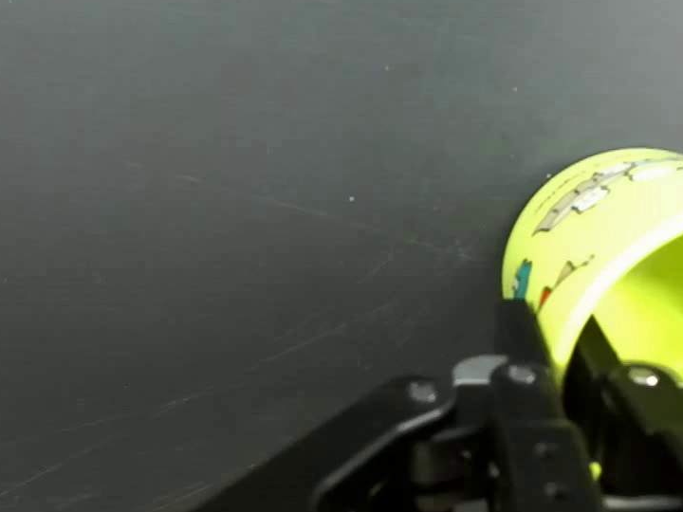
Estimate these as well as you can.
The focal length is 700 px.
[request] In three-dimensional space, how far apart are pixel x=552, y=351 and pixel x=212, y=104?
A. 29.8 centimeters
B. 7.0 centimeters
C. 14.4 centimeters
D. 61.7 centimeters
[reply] C. 14.4 centimeters
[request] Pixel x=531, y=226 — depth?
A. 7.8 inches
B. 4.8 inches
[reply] A. 7.8 inches
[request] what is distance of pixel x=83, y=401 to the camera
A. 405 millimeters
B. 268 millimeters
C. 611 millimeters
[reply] B. 268 millimeters
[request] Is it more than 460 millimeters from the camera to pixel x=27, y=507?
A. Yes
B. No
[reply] B. No
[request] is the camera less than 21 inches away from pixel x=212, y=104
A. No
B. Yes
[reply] B. Yes
